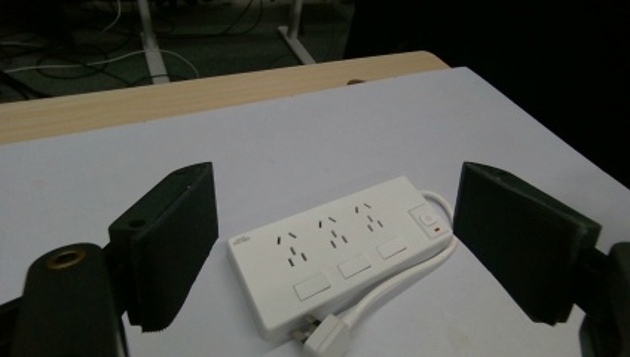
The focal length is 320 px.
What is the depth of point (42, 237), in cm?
27.5
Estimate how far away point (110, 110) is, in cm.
41.1
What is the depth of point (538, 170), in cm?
47.3
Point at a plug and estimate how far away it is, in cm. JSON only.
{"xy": [324, 338], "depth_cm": 23.5}
